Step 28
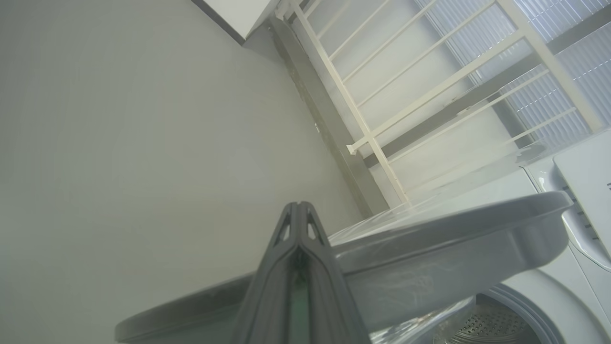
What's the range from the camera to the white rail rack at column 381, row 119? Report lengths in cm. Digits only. 115.3
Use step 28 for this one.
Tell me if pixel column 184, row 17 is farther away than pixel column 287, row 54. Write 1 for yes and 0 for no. 0
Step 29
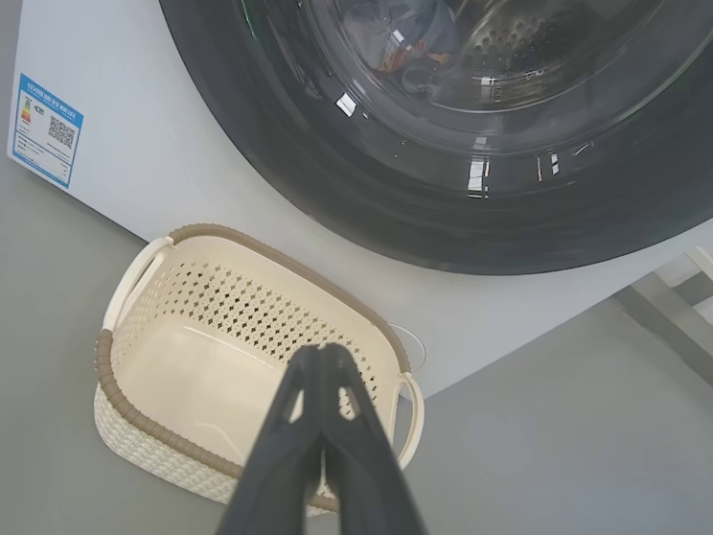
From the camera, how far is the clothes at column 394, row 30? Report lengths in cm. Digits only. 41.3
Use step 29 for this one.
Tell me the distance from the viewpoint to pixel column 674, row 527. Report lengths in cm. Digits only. 85.3
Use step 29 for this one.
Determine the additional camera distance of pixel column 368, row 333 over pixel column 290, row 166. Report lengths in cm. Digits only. 14.0
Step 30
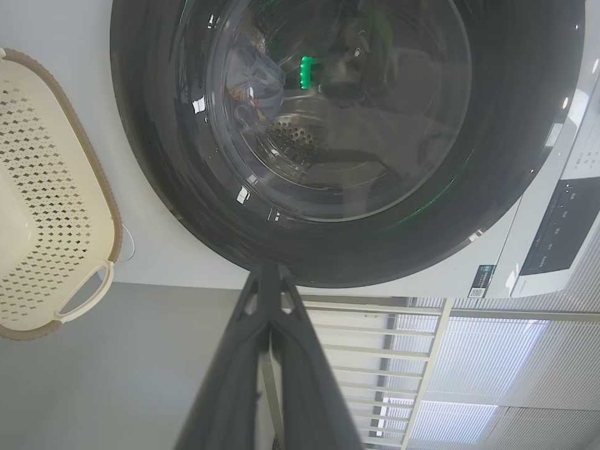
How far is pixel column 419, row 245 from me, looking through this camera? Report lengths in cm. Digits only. 38.4
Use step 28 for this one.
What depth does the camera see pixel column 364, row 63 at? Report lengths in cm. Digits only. 115.5
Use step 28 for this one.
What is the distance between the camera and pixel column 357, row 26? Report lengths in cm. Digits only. 116.4
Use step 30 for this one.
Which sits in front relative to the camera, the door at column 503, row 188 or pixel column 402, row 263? door at column 503, row 188
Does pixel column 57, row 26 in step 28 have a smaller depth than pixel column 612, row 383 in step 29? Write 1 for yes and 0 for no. 1
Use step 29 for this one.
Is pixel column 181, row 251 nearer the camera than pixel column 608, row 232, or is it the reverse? pixel column 608, row 232
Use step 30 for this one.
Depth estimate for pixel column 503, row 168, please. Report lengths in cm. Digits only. 32.2
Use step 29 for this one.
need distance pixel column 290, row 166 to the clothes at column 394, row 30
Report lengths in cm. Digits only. 15.7
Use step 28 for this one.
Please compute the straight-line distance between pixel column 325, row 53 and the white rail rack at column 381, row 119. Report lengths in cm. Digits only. 48.1
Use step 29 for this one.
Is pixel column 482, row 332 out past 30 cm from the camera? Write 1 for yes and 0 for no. 1
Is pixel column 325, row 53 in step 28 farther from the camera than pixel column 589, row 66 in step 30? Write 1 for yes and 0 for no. 1
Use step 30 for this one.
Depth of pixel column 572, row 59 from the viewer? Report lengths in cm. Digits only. 25.4
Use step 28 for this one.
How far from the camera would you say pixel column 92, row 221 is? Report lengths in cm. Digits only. 48.7
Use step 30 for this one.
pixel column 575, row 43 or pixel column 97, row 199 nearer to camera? pixel column 575, row 43
